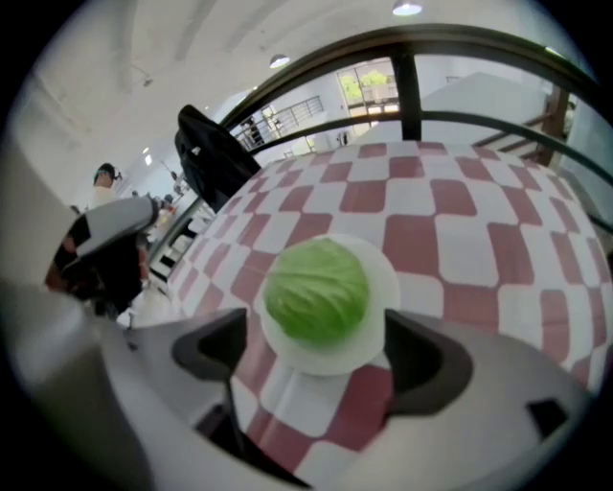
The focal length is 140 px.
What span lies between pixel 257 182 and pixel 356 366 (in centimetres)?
53.0

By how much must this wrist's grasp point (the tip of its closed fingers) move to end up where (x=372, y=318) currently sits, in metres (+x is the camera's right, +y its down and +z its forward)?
(0.063, 0.016, 0.008)

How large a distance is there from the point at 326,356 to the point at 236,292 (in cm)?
16.4

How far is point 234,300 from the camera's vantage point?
197 millimetres

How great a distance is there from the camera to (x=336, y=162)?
322 millimetres

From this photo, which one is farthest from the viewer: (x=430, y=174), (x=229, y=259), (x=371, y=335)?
(x=229, y=259)

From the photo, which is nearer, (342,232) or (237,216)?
(342,232)

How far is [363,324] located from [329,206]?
0.592 ft

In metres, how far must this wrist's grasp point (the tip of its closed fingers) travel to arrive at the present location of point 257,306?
0.10

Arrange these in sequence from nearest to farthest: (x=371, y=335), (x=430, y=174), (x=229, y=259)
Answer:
(x=371, y=335), (x=430, y=174), (x=229, y=259)

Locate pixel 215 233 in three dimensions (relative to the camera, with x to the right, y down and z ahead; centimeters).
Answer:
(-26.3, -2.3, 36.3)

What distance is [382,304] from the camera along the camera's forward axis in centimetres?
11.8

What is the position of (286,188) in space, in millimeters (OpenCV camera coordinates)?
(-56, -131, 338)

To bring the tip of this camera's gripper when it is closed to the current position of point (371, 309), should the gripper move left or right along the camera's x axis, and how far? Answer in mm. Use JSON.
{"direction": "right", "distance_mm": 64}

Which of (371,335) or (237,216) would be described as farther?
(237,216)

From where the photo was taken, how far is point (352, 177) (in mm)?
260

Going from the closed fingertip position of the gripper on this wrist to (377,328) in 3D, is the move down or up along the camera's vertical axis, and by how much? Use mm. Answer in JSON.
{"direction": "down", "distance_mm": 22}

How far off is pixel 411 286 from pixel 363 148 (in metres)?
0.35

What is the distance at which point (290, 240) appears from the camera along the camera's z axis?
0.740 feet

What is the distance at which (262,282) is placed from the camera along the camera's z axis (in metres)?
0.20

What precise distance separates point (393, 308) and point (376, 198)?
159 millimetres

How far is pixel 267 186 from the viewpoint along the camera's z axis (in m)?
0.40

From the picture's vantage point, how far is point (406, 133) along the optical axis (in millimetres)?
309

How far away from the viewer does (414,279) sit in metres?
0.12

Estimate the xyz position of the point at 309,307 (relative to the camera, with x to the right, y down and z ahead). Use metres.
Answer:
(0.000, 0.051, 0.105)

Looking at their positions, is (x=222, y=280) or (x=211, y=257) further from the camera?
(x=211, y=257)
